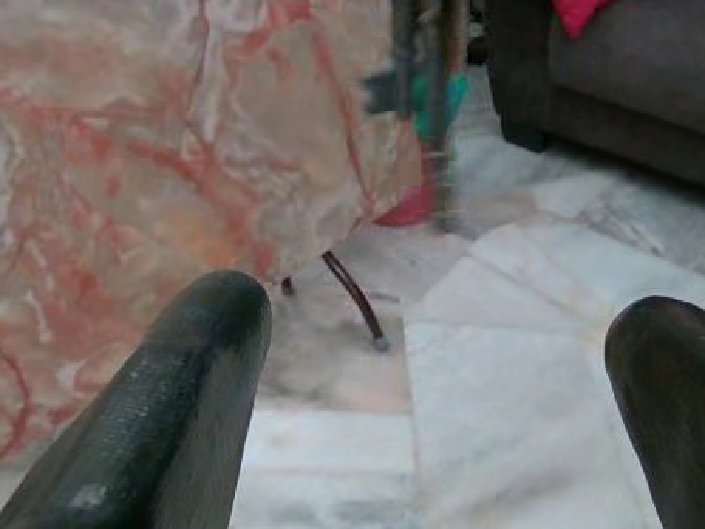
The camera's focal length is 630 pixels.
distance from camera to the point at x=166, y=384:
6.9 cm
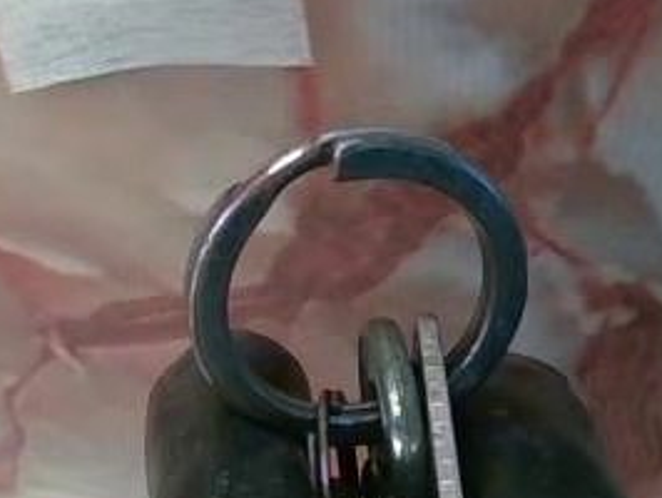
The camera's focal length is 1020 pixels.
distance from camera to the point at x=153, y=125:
11.1 cm
